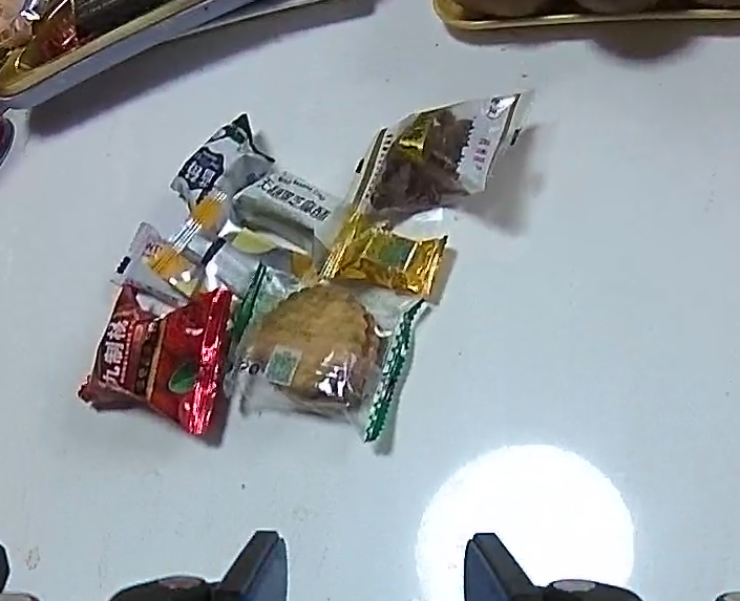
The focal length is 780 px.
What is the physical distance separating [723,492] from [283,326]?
0.19 metres

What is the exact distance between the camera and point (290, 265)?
359 millimetres

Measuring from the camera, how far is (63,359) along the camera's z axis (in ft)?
1.33

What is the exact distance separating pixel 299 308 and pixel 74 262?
0.595ft

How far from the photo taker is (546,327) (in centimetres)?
31.5

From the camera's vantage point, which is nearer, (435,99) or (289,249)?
(289,249)

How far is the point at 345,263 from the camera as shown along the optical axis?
0.34 m

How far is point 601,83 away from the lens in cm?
36.4

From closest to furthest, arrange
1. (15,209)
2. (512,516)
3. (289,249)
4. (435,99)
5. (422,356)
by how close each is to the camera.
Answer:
(512,516) → (422,356) → (289,249) → (435,99) → (15,209)

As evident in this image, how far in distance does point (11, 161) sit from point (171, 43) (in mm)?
145

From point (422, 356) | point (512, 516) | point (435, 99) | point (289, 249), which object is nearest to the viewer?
point (512, 516)

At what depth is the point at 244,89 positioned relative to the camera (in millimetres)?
456

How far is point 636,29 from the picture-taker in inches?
14.69

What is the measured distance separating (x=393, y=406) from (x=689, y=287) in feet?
0.43

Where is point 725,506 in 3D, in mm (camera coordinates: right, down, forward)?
(129, 73, 255)

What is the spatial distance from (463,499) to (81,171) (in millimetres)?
334

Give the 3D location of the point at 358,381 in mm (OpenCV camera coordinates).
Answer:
(-5, 33, 317)

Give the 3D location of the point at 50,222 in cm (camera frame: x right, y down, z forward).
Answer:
(-20.2, -5.2, 46.8)

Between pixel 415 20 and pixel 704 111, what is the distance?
7.00 inches

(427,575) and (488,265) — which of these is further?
(488,265)

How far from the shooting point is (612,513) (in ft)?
0.88

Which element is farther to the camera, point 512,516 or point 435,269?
point 435,269

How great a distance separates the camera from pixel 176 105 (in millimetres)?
475
